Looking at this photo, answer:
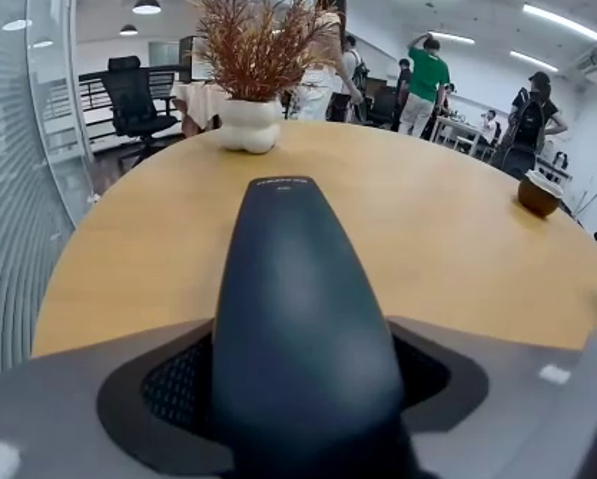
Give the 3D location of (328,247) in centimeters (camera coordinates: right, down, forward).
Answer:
(1.4, 0.4, 10.0)

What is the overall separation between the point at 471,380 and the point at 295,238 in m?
0.08

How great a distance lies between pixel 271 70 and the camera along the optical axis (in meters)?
0.25

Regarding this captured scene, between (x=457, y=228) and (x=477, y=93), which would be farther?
(x=477, y=93)

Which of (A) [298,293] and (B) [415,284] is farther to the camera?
(B) [415,284]

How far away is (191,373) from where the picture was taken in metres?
0.07

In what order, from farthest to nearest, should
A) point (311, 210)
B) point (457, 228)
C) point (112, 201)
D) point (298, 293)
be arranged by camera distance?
point (457, 228) > point (112, 201) > point (311, 210) > point (298, 293)

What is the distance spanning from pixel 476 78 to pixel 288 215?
6.55 m

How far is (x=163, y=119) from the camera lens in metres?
1.73

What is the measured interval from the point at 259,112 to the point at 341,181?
155mm

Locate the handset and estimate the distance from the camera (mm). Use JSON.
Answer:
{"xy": [299, 294], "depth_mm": 81}

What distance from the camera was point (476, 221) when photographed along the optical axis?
0.806 ft

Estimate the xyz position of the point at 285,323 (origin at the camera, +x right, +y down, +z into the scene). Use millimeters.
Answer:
(-4, 29, 74)

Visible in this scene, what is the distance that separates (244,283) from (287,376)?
39mm

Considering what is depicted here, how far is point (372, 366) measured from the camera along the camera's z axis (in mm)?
65

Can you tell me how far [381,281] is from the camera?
0.15 meters

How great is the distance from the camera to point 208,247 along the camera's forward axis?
161mm

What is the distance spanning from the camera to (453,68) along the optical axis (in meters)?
3.60
